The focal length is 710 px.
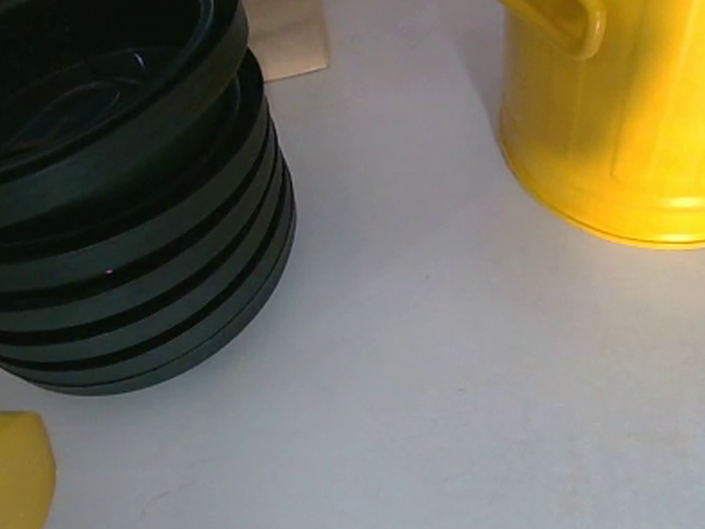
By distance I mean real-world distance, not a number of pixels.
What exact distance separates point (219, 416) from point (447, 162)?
100 millimetres

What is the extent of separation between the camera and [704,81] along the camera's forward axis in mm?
137

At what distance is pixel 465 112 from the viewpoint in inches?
8.95

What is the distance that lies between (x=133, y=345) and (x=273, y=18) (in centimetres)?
12.2

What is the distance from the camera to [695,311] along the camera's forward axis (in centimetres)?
17.5

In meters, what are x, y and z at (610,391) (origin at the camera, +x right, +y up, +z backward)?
(0.061, -0.030, -0.167)

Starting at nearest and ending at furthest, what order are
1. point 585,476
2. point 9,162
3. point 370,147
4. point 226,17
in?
point 9,162 < point 226,17 < point 585,476 < point 370,147

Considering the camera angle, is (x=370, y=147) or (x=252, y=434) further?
(x=370, y=147)

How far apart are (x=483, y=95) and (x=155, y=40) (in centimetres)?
10.9

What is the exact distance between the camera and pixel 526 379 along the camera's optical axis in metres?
0.173

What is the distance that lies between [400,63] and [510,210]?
76 millimetres

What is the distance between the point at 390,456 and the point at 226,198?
0.230ft

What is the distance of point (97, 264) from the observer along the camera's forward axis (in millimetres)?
136

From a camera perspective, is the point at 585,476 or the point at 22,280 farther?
the point at 585,476

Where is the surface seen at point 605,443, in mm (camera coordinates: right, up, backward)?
(57, -41, -161)

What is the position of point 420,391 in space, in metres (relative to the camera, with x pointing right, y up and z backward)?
(0.017, -0.031, -0.175)

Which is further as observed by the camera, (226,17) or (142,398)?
(142,398)

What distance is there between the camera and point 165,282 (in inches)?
5.77

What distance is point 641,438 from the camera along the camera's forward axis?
16.0 cm

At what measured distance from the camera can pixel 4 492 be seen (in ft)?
0.296

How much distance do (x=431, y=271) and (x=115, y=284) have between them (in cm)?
8.6

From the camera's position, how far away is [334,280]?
0.197 metres

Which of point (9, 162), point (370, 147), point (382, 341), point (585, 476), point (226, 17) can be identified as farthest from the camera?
point (370, 147)
